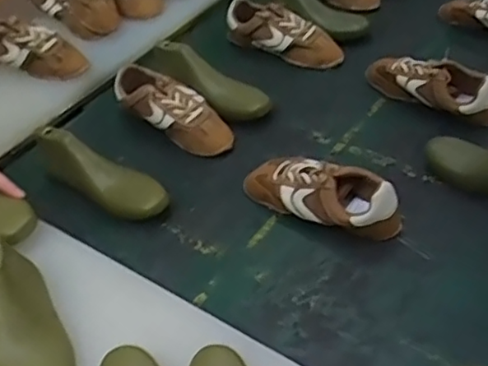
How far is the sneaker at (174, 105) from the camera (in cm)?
93.3
